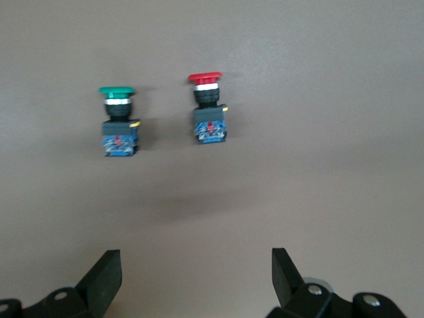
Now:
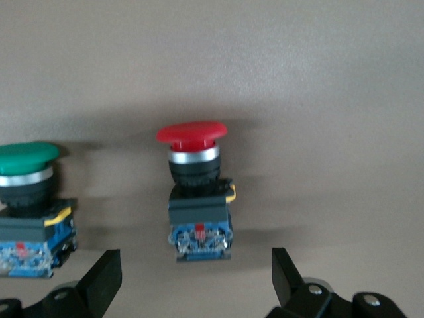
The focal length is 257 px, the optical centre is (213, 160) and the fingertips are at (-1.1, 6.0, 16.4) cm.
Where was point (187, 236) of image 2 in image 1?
[203, 129]
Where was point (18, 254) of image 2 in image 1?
[116, 142]
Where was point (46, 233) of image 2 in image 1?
[131, 130]
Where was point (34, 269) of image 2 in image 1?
[123, 151]
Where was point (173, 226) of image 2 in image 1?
[196, 124]
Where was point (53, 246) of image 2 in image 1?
[133, 139]
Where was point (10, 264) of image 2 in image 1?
[111, 148]
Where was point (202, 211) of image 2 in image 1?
[210, 115]
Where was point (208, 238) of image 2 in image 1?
[214, 130]
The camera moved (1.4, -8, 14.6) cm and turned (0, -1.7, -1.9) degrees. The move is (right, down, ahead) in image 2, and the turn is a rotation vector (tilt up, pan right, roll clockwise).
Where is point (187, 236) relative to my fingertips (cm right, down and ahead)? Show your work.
Match in image 1: (203, 129)
Lens distortion: small
With the camera's turn undone = (203, 129) rotated by (0, 1.7, 1.9) degrees = (212, 129)
Shift in y = 129 - 236 = -107 px
Pixels from centre = 129 - 160 = -31 px
Depth = (focal length * move down - pixels from centre * move ahead) / shift = (257 * (-8) - (-31) * 14.6) / (-107) = (-2056 - (-452.6)) / (-107) = -1603.4 / (-107) = 15.0 cm
Right of the camera = (x - centre x) * depth / focal length = (187 - 213) * 15.0 / 257 = -1.5 cm
Down from the camera = (y - centre y) * depth / focal length = (236 - 160) * 15.0 / 257 = 4.4 cm
Offset = (right, down, depth) - fingertips = (-1.5, 4.4, 15.0) - (-1.1, 6.0, 16.4) = (-0.4, -1.6, -1.4) cm
Would closing now pinch that exact spot? maybe
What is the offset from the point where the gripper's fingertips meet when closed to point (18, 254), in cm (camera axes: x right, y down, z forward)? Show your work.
Match in image 1: (116, 142)
Lens distortion: small
With the camera's turn undone = (116, 142) rotated by (0, 1.7, 1.9) degrees = (125, 139)
Shift in y = 139 - 254 = -115 px
Pixels from centre = 139 - 160 = -21 px
Depth = (focal length * move down - pixels from centre * move ahead) / shift = (257 * (-8) - (-21) * 14.6) / (-115) = (-2056 - (-306.6)) / (-115) = -1749.4 / (-115) = 15.2 cm
Right of the camera: about -11.7 cm
Down from the camera: about 5.6 cm
Offset = (right, down, depth) - fingertips = (-11.7, 5.6, 15.2) - (-1.1, 6.0, 16.4) = (-10.6, -0.4, -1.2) cm
Would closing now pinch that exact spot? no
